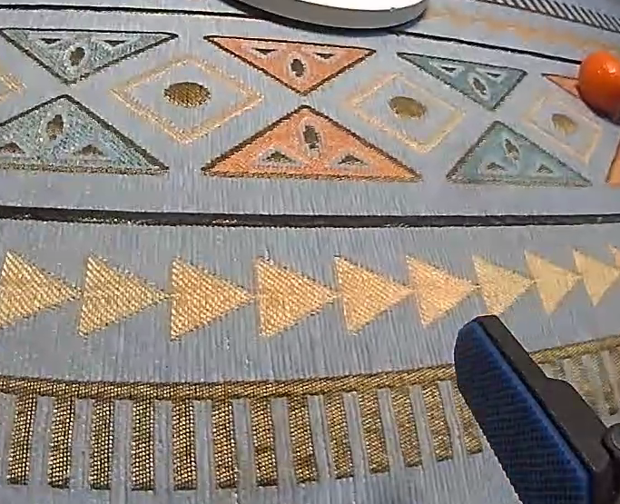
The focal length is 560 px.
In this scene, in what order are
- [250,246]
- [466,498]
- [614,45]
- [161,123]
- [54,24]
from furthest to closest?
[614,45], [54,24], [161,123], [250,246], [466,498]

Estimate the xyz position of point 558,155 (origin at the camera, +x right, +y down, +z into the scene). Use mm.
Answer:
(127, -43, 260)

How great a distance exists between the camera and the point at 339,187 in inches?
8.26

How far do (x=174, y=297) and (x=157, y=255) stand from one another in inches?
0.64

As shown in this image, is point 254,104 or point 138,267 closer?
point 138,267

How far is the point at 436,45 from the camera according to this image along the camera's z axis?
0.294 metres

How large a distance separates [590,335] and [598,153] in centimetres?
12.1

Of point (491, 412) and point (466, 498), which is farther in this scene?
point (466, 498)

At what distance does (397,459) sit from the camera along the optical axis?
0.502ft

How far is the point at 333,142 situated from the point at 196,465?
0.453ft

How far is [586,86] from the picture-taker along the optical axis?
293 mm

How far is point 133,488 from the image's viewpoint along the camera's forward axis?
130mm

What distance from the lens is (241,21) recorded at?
261mm

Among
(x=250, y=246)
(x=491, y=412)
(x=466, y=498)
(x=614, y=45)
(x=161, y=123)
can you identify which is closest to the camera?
(x=491, y=412)

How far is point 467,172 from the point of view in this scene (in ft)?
0.768

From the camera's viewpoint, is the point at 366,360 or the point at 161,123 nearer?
the point at 366,360

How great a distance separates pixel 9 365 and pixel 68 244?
0.045 meters

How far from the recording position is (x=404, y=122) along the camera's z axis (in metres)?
0.244

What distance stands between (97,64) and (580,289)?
225mm

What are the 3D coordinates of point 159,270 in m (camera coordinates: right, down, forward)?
(-0.046, 0.006, 0.169)

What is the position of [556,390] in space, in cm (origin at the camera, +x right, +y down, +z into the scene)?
(4.3, 2.5, 8.8)

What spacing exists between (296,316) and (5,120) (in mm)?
132

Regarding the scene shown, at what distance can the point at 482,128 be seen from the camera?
257 millimetres
